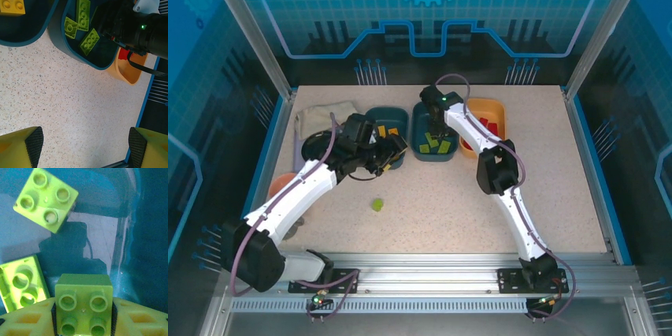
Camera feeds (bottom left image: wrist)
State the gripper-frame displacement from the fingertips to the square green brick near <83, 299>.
Left 0.1 centimeters; up 1.5 centimeters; back 1.0 centimeters.
